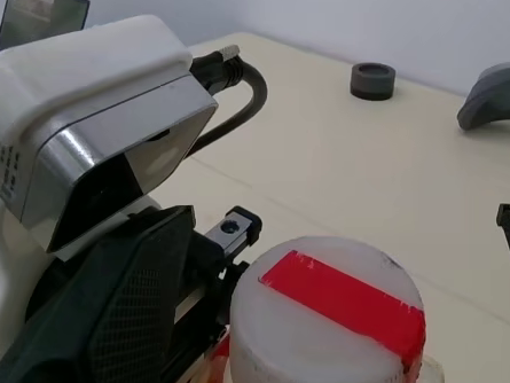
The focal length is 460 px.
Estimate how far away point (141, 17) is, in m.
0.105
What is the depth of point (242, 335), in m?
0.088
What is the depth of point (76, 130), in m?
0.087
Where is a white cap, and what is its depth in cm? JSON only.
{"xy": [323, 381], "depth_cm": 8.0}
